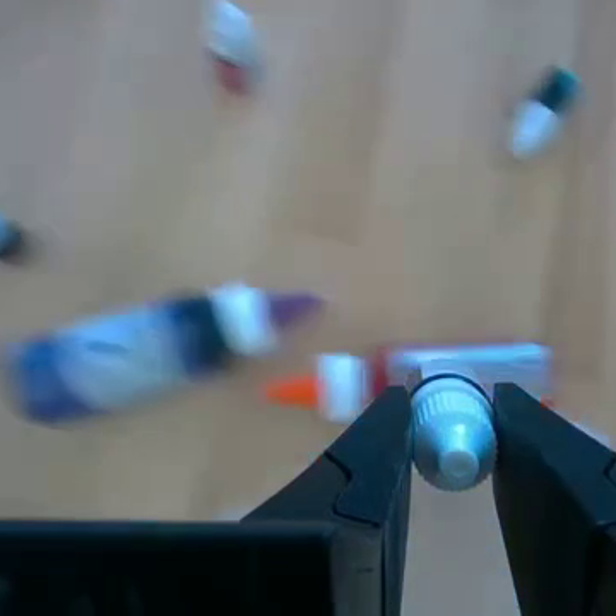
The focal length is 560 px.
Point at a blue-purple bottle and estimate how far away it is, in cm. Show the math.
Position in the image: (96, 367)
Edges: (16, 393), (310, 296)
Size in pixels = sqrt((310 - 16)**2 + (393 - 296)**2) = 310 px
Physical size ~ 11.9 cm
Distance = focal length * physical size / size in pixels = 560 * 11.9 / 310 = 21.5 cm
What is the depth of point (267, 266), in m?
0.254
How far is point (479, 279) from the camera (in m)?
0.267
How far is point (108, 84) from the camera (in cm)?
25.5
